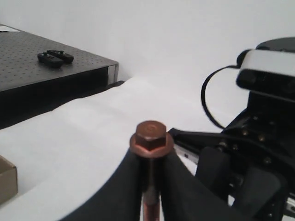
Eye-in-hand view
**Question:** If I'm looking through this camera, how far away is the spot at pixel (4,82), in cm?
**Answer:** approximately 56.1 centimetres

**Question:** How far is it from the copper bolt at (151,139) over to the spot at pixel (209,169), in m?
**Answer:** approximately 0.090 metres

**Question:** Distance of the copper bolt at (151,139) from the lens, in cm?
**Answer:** approximately 9.6 centimetres

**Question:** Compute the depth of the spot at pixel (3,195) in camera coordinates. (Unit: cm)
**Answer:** approximately 32.1 centimetres

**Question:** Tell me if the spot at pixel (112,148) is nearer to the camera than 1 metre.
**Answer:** yes

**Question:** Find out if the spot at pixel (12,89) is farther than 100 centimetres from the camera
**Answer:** no

